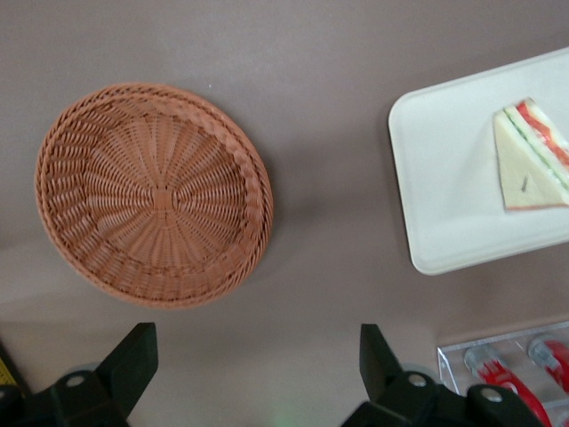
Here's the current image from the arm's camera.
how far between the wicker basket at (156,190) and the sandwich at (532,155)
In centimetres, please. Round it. 47 centimetres
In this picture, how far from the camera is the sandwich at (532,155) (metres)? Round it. 0.41 metres
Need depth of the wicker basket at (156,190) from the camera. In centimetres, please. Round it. 46 centimetres
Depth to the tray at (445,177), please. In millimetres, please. 476 millimetres
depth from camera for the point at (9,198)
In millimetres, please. 475 millimetres
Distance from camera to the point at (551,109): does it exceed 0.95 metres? no
